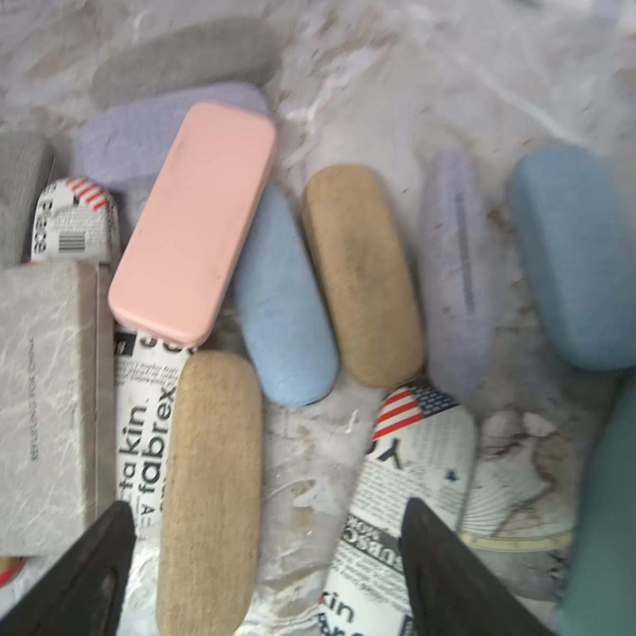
State the distance between the gripper fingertips and the pink case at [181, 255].
Answer: 172 mm.
